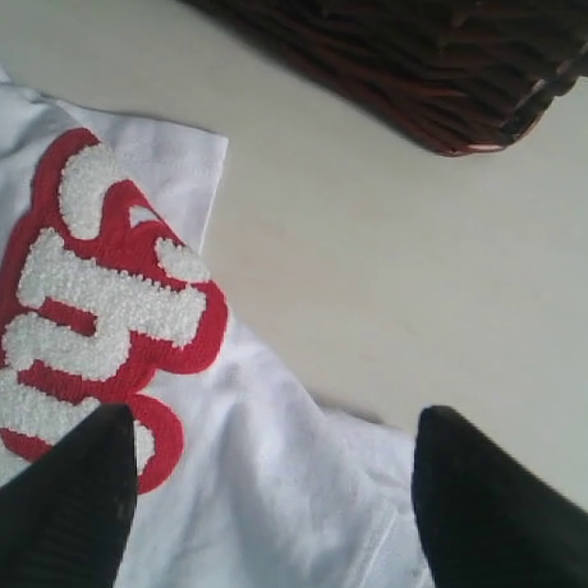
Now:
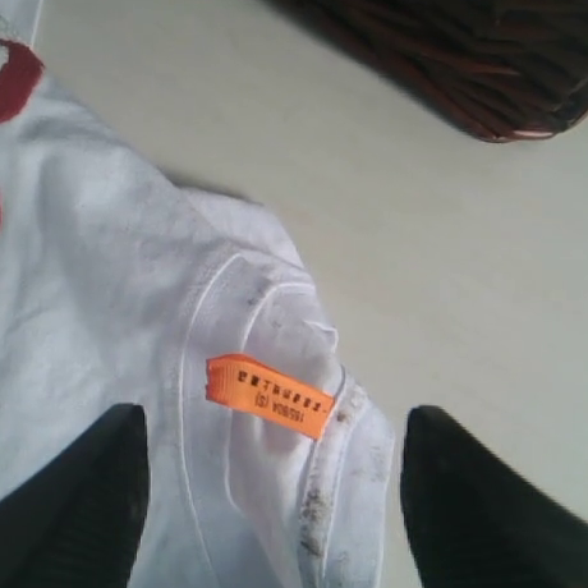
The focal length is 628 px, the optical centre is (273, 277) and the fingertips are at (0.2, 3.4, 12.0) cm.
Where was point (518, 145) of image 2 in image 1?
[473, 157]
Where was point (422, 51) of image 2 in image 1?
[380, 79]
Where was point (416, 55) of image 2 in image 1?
[375, 82]
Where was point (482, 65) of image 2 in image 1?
[432, 89]
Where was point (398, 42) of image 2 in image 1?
[357, 71]
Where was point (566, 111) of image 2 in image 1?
[513, 126]
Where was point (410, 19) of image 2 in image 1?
[366, 51]
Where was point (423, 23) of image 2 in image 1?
[378, 54]
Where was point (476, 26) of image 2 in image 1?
[423, 56]
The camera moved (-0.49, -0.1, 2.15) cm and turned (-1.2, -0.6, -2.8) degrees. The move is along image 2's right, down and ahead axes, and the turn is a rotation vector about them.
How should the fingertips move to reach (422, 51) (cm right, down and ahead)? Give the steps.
Same point in image 1: (380, 79)
Lens distortion: small
With the camera's turn undone = (380, 79) rotated by (1.2, 0.6, 2.8) degrees = (397, 70)
Shift in x = 397 − 422 = -25 px
Pixels from centre = 397 − 273 = 124 px
Depth = (focal length × move right − pixels from centre × move ahead) ÷ shift = (628 × (-0.49) − 124 × 2.15) ÷ (-25) = (-307.72 − 266.6) ÷ (-25) = -574.32 ÷ (-25) = 23.0 cm
Right of the camera = (x − centre x) × depth ÷ focal length = (422 − 273) × 23.0 ÷ 628 = 5.5 cm
Down from the camera = (y − centre y) × depth ÷ focal length = (51 − 277) × 23.0 ÷ 628 = -8.3 cm
From the fingertips = (right, down, depth) − fingertips = (5.5, -8.3, 23.0) − (0.2, 3.4, 12.0) = (5.3, -11.7, 11.0) cm
Would the fingertips close on that exact spot? no
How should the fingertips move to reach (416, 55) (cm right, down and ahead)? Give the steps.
Same point in image 1: (375, 82)
Lens distortion: small
With the camera's turn undone = (375, 82) rotated by (1.2, 0.6, 2.8) degrees = (392, 73)
Shift in x = 392 − 416 = -24 px
Pixels from centre = 392 − 273 = 119 px
Depth = (focal length × move right − pixels from centre × move ahead) ÷ shift = (628 × (-0.49) − 119 × 2.15) ÷ (-24) = (-307.72 − 255.85) ÷ (-24) = -563.57 ÷ (-24) = 23.5 cm
Right of the camera = (x − centre x) × depth ÷ focal length = (416 − 273) × 23.5 ÷ 628 = 5.4 cm
Down from the camera = (y − centre y) × depth ÷ focal length = (55 − 277) × 23.5 ÷ 628 = -8.3 cm
From the fingertips = (right, down, depth) − fingertips = (5.4, -8.3, 23.5) − (0.2, 3.4, 12.0) = (5.2, -11.7, 11.5) cm
Would the fingertips close on that exact spot? no
